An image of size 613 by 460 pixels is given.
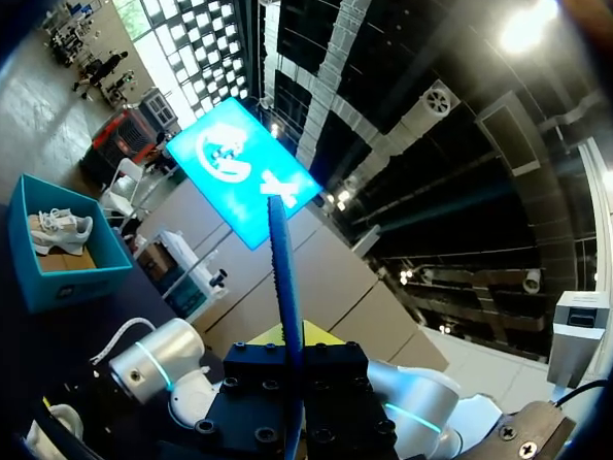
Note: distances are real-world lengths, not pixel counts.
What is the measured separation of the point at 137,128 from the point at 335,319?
3257 millimetres

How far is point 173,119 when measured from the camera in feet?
7.561

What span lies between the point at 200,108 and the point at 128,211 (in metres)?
5.460

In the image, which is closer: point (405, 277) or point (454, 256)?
point (454, 256)

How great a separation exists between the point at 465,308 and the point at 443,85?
611.2 cm

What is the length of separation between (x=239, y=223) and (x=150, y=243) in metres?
0.936

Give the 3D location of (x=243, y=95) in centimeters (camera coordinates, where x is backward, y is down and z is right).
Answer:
(-664.1, -494.7, -223.1)

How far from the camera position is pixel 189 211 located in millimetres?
2211

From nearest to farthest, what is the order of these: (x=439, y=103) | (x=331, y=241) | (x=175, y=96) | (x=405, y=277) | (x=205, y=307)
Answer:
(x=205, y=307)
(x=331, y=241)
(x=439, y=103)
(x=175, y=96)
(x=405, y=277)

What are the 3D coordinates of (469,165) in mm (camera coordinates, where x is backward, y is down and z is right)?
(-3304, -1306, 3239)

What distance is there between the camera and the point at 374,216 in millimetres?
7065

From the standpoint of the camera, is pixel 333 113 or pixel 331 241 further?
pixel 333 113

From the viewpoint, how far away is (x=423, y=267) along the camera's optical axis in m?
6.240

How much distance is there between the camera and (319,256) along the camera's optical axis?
2.127 m

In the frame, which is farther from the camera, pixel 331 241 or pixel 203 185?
pixel 331 241

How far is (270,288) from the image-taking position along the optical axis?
203.9 cm

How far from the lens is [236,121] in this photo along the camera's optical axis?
4.469 ft

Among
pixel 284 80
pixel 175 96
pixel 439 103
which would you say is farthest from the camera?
pixel 284 80

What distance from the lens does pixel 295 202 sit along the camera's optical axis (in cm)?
144.2

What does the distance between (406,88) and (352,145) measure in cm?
247.7

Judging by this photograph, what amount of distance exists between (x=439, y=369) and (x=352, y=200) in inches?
239.09

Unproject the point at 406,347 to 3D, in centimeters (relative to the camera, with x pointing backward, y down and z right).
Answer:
(-192.8, 124.3, 109.3)

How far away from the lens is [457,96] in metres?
2.456
